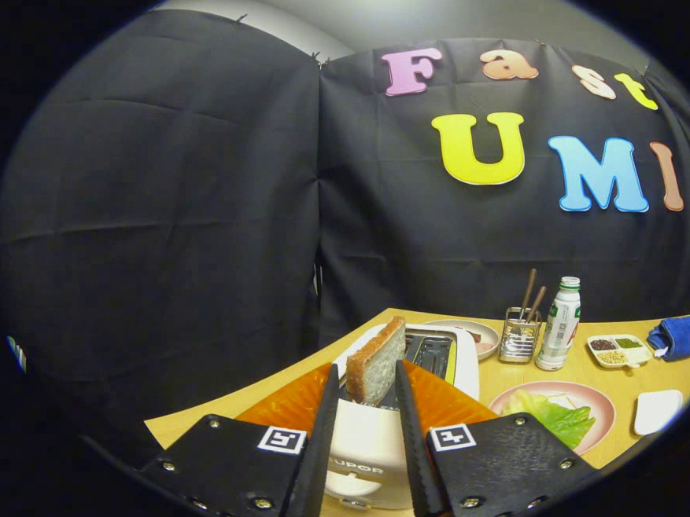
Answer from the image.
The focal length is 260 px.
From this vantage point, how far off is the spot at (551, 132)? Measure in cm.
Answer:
Roughly 54.8 cm from the viewpoint.
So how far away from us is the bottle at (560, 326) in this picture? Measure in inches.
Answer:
Looks like 12.5 in.
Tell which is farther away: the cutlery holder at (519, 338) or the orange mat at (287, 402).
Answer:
The cutlery holder.
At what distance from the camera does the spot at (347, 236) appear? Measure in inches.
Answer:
38.4 in, roughly.
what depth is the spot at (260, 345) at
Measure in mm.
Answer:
That's 793 mm.
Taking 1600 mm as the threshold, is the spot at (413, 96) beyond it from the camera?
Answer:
No
